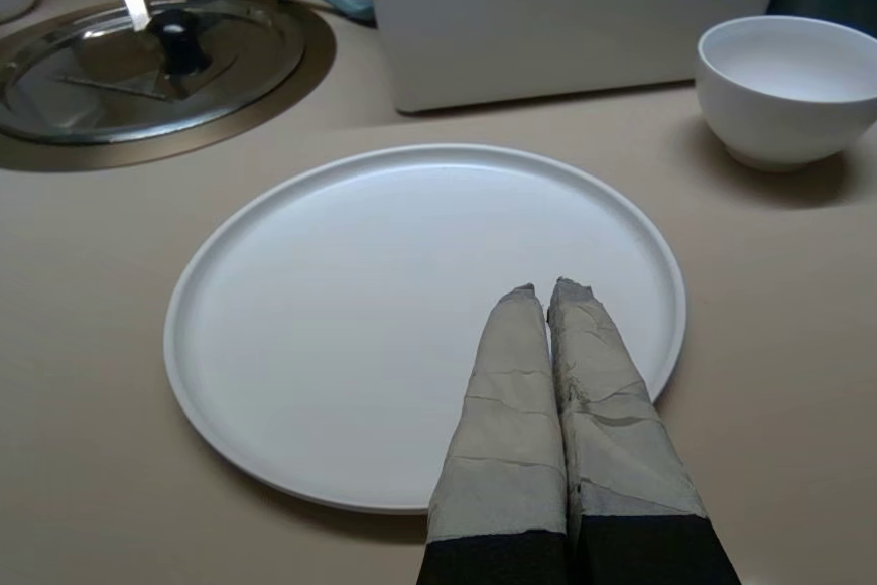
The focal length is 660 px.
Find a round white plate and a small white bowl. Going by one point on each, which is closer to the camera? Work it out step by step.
Round white plate: pixel (345, 283), depth ≈ 33.7 cm
Small white bowl: pixel (796, 77), depth ≈ 42.3 cm
Depths: 33.7 < 42.3
Closer to the camera: round white plate
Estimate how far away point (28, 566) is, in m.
0.244
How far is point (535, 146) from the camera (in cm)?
43.3
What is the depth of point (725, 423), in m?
0.281
